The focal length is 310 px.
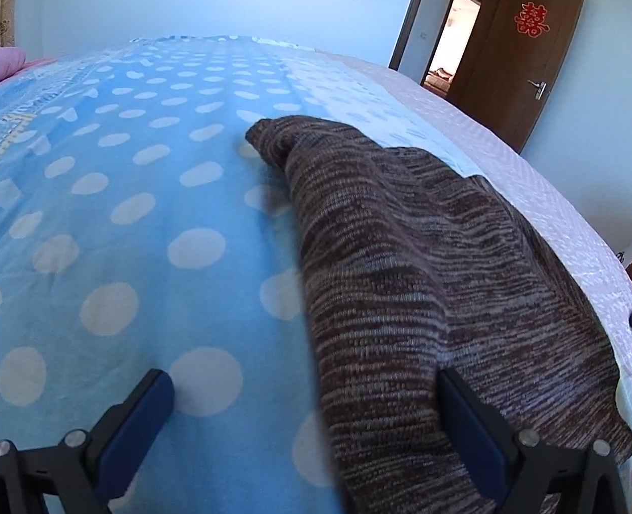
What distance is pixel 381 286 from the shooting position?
109 mm

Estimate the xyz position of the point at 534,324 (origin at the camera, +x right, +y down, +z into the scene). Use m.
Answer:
(0.126, 0.035, 0.141)

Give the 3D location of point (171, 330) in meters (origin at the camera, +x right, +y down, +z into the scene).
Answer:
(-0.059, 0.029, 0.113)

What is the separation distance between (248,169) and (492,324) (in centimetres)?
18.4

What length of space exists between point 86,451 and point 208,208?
0.475 ft

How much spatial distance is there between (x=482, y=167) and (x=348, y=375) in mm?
418

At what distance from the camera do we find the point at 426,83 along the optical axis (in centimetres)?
389.6

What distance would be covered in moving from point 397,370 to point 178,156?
211 millimetres

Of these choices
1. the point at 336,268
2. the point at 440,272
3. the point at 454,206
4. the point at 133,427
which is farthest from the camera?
the point at 454,206

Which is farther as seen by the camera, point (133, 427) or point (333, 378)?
point (333, 378)

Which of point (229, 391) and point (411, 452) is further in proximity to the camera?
point (229, 391)

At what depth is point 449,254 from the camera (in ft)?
0.520

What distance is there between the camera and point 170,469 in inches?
2.93

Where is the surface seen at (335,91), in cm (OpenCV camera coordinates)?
(3.4, -26.9, 44.8)

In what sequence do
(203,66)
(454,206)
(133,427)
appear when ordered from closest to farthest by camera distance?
(133,427)
(454,206)
(203,66)

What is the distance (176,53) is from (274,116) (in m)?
0.504

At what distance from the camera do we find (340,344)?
0.333 feet

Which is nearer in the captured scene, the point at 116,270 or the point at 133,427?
the point at 133,427

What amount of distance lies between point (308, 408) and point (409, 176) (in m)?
0.158

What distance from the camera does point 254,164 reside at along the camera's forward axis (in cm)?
21.7

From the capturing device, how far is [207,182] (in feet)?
0.627

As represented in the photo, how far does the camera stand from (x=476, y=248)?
0.168m

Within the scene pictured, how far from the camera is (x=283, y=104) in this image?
0.330 metres
